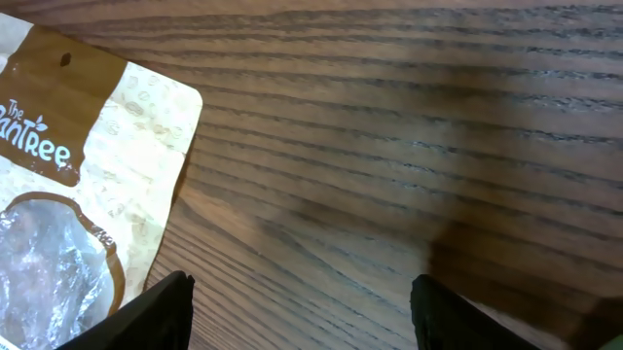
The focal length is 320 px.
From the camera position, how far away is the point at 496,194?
3.56 inches

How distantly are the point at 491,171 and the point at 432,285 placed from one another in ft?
0.121

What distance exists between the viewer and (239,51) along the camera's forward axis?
121 mm

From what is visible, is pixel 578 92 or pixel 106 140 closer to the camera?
pixel 578 92

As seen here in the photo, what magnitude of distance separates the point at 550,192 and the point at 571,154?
11 mm

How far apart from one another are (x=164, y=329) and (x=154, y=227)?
8.4 cm

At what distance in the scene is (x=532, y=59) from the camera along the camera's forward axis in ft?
0.270

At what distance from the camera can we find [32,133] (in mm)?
146

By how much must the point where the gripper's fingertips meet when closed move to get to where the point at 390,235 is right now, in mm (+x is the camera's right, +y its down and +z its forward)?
(28, -14, 11)

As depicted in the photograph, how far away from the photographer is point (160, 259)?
0.159m

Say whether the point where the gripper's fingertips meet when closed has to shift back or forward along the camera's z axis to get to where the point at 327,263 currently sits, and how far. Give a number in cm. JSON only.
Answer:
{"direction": "forward", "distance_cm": 2.3}

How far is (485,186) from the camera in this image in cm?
9.1

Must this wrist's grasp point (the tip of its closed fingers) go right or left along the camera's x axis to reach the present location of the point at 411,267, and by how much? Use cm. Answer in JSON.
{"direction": "right", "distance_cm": 3.4}

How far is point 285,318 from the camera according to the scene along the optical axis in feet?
0.426

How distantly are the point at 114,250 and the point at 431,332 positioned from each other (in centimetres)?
14.3

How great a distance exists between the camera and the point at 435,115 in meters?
0.094

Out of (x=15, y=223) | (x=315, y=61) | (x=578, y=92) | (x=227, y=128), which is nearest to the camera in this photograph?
(x=578, y=92)

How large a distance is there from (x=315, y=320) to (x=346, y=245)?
1.38 inches

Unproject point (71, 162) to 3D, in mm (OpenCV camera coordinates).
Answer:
(-108, -5, 143)

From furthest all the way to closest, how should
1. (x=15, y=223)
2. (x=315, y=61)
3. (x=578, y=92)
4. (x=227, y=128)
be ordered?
(x=15, y=223), (x=227, y=128), (x=315, y=61), (x=578, y=92)

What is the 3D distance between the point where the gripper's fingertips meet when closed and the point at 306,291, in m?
0.031

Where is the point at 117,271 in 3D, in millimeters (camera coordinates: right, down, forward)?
(-94, 48, 154)

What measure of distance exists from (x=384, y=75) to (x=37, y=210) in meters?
0.175

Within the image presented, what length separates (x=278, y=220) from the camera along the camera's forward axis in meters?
0.124

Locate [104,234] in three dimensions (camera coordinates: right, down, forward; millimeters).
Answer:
(-97, 29, 148)

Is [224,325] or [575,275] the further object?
[224,325]

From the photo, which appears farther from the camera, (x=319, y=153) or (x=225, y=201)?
(x=225, y=201)
